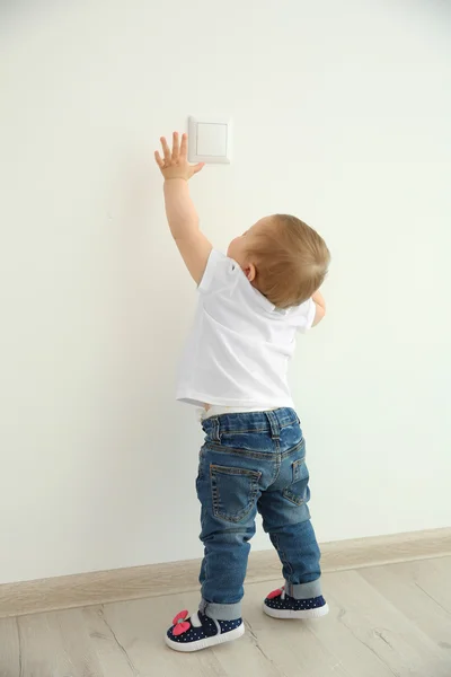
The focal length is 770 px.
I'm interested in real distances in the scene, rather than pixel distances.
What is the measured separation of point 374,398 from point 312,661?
620mm

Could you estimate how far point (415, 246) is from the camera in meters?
1.78

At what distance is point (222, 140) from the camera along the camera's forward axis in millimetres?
1562

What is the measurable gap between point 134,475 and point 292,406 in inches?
14.6

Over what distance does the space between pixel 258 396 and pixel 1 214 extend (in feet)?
1.97

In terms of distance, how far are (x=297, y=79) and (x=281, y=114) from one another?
3.1 inches

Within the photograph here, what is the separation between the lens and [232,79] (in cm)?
156

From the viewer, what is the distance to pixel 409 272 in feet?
5.86

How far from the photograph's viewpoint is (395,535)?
74.7 inches

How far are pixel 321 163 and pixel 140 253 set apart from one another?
0.44 metres

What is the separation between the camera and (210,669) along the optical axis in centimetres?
143

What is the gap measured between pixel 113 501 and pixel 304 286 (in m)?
0.62

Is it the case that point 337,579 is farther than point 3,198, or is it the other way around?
point 337,579

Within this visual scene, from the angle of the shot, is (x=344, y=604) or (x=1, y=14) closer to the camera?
(x=1, y=14)

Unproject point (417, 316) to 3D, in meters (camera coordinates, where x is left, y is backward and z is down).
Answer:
(-0.45, -1.82, -0.05)

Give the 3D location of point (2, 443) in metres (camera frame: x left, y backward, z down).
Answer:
(0.44, -1.54, 0.21)

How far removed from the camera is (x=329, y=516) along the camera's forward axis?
183 cm

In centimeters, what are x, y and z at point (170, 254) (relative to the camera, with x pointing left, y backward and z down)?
(11, -158, -17)

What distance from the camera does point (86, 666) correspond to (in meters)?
1.41

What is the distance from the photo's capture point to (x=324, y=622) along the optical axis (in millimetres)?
1604

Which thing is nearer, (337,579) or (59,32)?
(59,32)
